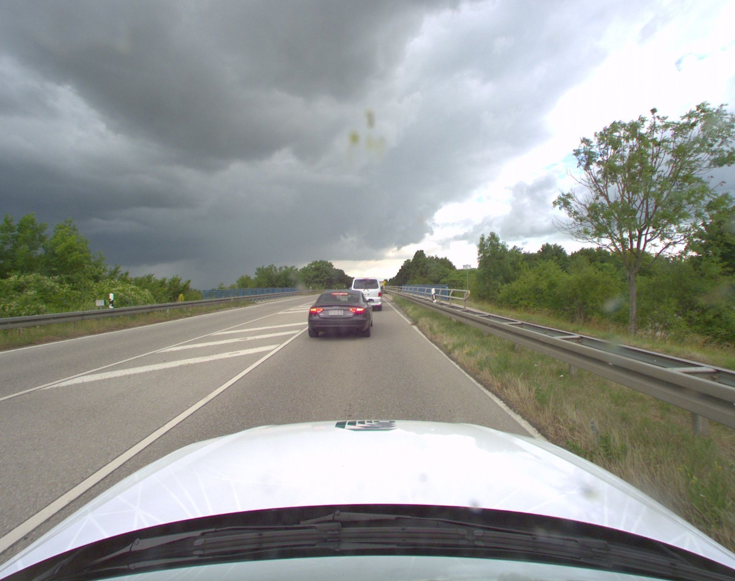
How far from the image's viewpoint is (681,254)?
10.0 meters

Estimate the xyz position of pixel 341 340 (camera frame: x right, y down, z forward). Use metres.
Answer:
(-0.73, 1.36, 10.20)

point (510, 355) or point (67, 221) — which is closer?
point (510, 355)

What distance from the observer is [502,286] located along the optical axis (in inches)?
946

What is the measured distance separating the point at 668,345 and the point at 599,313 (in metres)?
5.74

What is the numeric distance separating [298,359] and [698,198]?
1176cm

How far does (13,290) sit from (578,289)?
23.2 meters

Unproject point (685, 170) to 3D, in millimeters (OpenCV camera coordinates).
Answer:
(8209, -3060, 9585)

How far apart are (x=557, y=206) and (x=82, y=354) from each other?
14544mm

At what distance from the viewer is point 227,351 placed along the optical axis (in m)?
8.59

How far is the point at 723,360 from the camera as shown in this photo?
6651mm

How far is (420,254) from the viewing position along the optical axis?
6609 cm

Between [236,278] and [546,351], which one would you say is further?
[236,278]

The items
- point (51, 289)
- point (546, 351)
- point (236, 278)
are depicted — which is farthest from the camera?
point (236, 278)

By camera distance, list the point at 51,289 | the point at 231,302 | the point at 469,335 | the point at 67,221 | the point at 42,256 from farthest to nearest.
the point at 231,302 → the point at 67,221 → the point at 42,256 → the point at 51,289 → the point at 469,335

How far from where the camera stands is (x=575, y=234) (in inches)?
450

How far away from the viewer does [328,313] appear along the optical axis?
10.2m

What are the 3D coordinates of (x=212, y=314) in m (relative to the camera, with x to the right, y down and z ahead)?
(-8.74, 1.33, 20.51)

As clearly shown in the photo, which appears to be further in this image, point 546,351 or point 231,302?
point 231,302

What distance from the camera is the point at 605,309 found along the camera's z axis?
13457 mm

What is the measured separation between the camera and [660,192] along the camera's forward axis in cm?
935

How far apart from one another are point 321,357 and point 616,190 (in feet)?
34.9

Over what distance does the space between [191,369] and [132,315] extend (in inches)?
411
